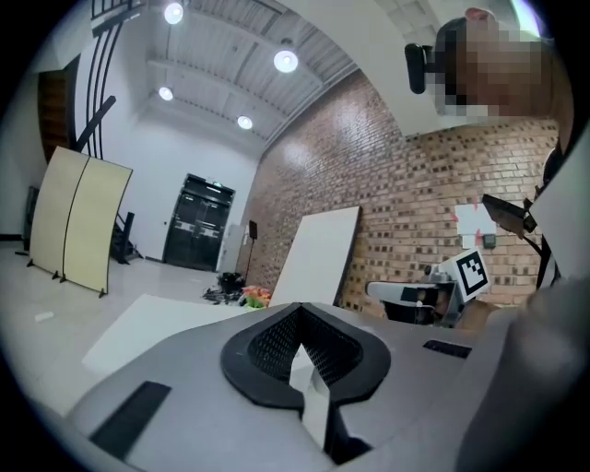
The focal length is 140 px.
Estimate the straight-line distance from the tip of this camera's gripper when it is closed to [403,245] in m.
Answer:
1.189

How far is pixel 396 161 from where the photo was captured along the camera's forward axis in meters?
1.111

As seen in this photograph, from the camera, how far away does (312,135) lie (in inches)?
101.36

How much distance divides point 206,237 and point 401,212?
5.552 m

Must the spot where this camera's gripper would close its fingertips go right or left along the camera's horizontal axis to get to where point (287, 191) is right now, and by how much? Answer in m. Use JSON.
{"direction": "left", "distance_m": 0.218}

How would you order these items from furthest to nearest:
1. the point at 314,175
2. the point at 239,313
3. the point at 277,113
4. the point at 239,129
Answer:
the point at 239,129, the point at 277,113, the point at 314,175, the point at 239,313

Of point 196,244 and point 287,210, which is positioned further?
point 196,244

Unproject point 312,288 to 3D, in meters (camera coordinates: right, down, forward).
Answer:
(0.149, 0.513, 1.282)

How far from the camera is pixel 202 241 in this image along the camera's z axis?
450.7cm

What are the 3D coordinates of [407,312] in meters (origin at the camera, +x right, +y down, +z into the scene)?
(0.194, 0.138, 0.187)

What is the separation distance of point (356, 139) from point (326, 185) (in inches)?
30.41

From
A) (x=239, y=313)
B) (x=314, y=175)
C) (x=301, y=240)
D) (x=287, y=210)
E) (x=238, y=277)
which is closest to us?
(x=239, y=313)

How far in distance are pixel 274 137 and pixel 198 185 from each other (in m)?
3.491

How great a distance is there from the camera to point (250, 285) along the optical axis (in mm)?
3081

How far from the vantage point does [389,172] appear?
45.75 inches

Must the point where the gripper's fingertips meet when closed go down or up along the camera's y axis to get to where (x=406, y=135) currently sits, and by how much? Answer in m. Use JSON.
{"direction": "up", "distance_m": 1.076}

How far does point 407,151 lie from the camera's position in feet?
3.386

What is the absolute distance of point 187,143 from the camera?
3863mm

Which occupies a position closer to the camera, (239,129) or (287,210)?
(287,210)

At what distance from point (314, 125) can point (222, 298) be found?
4158 millimetres

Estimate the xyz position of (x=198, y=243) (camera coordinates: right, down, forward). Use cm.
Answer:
(-357.5, 33.2, 442.3)

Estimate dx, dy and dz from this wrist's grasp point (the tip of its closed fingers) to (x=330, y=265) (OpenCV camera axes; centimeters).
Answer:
(29.9, 23.0, 115.0)

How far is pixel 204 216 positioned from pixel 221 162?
88.04 inches

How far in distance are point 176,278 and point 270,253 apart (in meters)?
2.676

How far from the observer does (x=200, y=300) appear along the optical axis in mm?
2194

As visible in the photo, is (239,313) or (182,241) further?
(182,241)

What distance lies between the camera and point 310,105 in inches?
126.75
